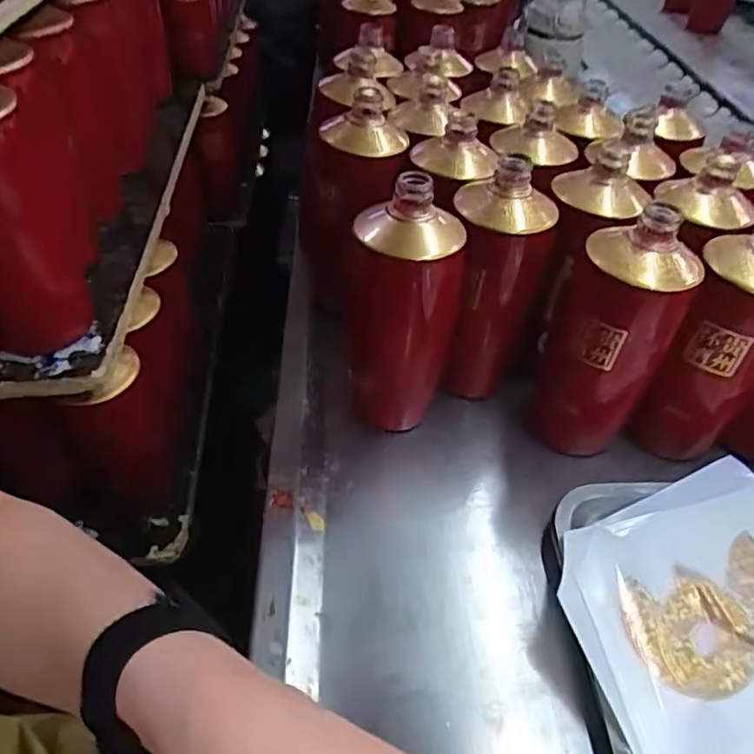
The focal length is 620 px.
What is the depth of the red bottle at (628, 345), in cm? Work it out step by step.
Endpoints: (671, 205), (547, 447)
Real size ~ 20.6 cm
Size in pixels = sqrt((671 - 547)**2 + (447 - 205)**2) = 272 px
Depth = focal length * real size / size in pixels = 620 * 20.6 / 272 = 47.0 cm
